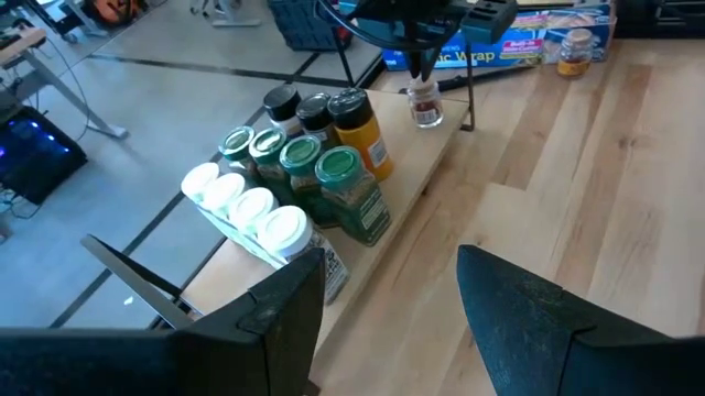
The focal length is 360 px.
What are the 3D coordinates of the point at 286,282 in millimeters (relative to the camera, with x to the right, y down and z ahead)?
(-15, 18, 79)

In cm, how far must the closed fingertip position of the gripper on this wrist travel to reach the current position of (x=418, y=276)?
30.1

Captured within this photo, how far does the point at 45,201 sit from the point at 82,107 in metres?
0.750

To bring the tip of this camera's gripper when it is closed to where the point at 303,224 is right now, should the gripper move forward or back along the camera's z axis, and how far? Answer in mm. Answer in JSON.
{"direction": "forward", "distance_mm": 179}

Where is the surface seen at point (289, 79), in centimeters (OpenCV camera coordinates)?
(-45.6, -83.7, 246.3)

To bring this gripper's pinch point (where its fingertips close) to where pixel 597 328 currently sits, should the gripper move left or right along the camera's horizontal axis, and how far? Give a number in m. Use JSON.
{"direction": "right", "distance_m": 0.030}

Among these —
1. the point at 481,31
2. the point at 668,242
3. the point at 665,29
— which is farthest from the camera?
the point at 665,29

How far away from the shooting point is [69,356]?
0.035m

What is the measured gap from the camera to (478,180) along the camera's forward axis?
1.487ft

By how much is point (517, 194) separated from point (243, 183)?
0.311m

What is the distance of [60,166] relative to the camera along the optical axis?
2502 millimetres

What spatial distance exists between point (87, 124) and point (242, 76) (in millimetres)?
1444

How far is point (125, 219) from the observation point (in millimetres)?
2035

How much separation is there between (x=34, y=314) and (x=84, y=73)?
3.183m

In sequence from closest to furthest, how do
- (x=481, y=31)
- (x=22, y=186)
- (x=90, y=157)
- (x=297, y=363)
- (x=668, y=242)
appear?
(x=297, y=363), (x=481, y=31), (x=668, y=242), (x=22, y=186), (x=90, y=157)

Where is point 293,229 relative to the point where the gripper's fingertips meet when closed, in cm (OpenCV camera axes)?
(-6.0, 0.4, 17.9)

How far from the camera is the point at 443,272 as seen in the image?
0.391 meters

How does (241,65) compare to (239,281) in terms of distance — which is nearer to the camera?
(239,281)

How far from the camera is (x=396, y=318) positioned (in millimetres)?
375

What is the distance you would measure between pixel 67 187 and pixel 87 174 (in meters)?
0.156

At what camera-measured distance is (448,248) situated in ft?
1.336

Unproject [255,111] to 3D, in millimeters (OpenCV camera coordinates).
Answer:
(-654, -583, 2330)

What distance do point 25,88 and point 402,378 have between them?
3470mm

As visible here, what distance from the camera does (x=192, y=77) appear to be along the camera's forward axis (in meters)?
2.994

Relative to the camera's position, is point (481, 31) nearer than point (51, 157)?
Yes

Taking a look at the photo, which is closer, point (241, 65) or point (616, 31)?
point (616, 31)

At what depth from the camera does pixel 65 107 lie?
10.535 ft
